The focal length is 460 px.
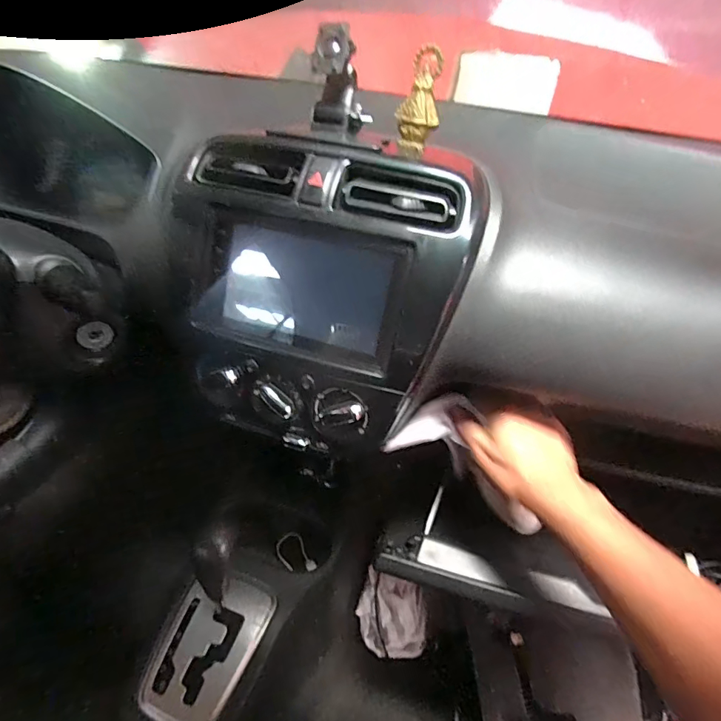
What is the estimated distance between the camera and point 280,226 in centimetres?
41.2

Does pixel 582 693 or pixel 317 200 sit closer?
pixel 317 200

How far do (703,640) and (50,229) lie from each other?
68.5 centimetres

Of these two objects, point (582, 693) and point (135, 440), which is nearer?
point (135, 440)

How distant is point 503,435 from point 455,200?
216 mm

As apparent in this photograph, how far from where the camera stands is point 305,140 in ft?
1.387

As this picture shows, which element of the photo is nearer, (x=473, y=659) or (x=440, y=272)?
(x=440, y=272)

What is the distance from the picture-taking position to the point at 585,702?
76.1 cm

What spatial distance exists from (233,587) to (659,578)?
0.454 metres

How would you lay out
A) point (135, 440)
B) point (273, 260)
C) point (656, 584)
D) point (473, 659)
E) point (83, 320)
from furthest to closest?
point (473, 659), point (135, 440), point (83, 320), point (273, 260), point (656, 584)

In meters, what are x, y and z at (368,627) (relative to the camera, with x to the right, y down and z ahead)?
(0.013, 0.459, 0.798)

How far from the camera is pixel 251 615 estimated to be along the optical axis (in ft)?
1.778

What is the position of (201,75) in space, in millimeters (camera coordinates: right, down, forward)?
(-284, -509, 829)

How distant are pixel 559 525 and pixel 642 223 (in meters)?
0.295

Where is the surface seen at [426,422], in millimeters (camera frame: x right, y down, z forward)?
(68, 64, 477)

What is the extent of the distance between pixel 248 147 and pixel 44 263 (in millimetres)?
235

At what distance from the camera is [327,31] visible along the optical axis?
15.55 inches

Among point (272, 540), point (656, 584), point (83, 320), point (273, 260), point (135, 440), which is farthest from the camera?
point (272, 540)

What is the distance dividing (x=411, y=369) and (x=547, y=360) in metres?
0.115

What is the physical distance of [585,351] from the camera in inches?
15.33

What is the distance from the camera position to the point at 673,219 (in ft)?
1.477

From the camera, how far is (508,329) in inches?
15.45

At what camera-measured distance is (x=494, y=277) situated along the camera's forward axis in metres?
0.390
